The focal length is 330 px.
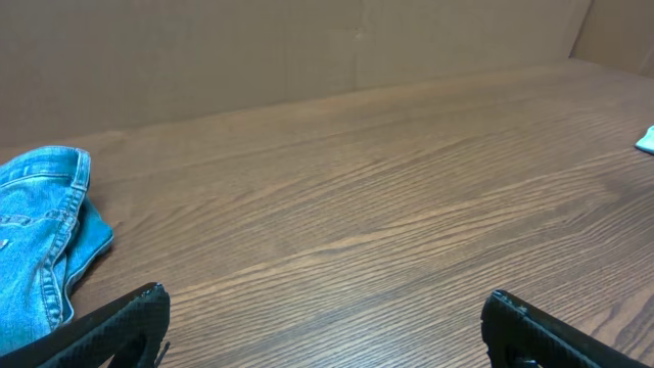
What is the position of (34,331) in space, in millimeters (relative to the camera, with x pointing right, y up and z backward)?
(-204, -102, -228)

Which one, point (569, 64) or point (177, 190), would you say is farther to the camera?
point (569, 64)

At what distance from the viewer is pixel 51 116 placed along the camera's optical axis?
0.498 metres

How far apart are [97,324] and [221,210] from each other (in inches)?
12.64

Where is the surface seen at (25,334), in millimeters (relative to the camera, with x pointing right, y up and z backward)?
(-208, -103, -226)

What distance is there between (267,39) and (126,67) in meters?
0.224

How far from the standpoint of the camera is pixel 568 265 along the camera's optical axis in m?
0.317

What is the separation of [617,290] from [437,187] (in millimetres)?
195

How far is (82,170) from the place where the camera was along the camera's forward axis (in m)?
0.335

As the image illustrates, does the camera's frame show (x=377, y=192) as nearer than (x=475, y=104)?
Yes

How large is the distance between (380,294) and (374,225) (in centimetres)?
8.8

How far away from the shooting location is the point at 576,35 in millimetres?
870

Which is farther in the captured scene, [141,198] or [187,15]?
[187,15]

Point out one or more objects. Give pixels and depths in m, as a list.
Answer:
- jeans (43, 240): 0.274 m

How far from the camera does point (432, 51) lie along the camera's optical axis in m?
0.716

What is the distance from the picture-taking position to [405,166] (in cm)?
45.7

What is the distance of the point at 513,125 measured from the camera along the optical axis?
0.563 meters

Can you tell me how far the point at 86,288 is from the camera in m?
0.292
